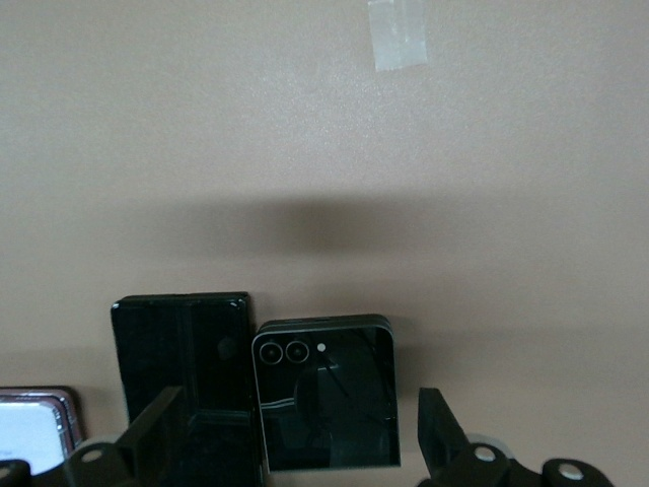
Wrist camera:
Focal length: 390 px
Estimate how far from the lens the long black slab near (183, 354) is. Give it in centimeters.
20.3 cm
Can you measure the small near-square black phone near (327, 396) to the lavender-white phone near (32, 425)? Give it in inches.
6.2 in
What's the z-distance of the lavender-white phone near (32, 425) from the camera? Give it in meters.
0.207 m
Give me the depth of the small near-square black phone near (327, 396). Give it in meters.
0.203 m
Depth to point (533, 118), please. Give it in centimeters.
18.2 cm
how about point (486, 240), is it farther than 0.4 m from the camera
No
